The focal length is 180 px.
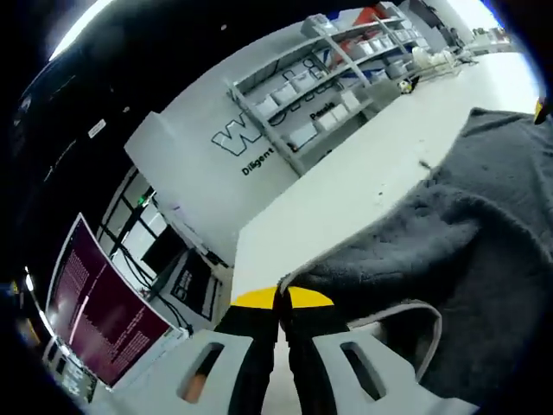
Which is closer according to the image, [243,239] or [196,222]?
[243,239]

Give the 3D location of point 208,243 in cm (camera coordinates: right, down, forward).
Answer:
(-101.9, 51.7, 244.1)

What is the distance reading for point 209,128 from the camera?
2286 millimetres

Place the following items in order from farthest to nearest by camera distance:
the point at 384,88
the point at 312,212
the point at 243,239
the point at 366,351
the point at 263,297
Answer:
the point at 384,88, the point at 243,239, the point at 312,212, the point at 263,297, the point at 366,351

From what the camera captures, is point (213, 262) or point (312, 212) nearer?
point (312, 212)

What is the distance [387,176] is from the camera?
15.46 inches

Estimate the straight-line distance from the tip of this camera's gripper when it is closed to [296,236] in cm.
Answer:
37.5

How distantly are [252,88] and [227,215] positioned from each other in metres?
1.889

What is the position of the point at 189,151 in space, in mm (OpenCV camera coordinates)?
(-1244, -759, 2222)

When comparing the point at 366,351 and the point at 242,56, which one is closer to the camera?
the point at 366,351

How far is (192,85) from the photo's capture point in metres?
2.075

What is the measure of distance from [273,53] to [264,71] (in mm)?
771

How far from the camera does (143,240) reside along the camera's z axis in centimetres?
295.1

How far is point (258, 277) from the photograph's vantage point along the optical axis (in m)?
0.458

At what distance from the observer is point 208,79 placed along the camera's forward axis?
6.909 ft

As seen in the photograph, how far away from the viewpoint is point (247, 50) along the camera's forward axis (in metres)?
2.069

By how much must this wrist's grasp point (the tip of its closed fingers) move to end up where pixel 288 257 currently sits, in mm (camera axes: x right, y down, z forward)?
(22, 74, 320)

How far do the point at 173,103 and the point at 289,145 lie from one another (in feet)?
6.252

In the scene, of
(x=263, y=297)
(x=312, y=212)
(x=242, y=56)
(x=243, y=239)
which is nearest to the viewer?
(x=263, y=297)

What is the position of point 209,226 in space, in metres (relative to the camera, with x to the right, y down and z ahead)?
(-0.988, 0.266, 2.426)

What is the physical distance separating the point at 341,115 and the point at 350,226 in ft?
7.643

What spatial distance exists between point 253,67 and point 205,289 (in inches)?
124.76

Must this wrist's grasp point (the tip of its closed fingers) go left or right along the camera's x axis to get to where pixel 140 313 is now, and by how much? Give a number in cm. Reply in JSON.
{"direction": "left", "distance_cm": 19.6}

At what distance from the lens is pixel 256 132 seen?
241.9 centimetres

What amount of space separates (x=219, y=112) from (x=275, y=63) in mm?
1039

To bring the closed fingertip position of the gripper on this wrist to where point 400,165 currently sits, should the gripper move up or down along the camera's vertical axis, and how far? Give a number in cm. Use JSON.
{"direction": "up", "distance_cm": 15.5}

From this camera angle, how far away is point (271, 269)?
1.482ft
